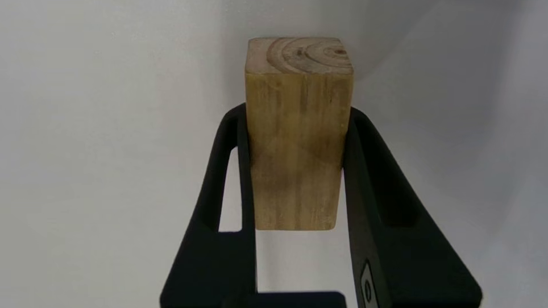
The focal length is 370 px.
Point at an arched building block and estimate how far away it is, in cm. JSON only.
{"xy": [298, 138], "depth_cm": 10.2}
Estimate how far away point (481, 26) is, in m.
0.115
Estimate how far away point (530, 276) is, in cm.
16.8
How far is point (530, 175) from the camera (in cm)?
14.0
